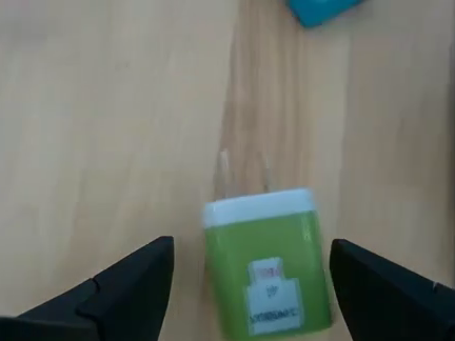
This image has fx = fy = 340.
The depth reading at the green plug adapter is 4in.
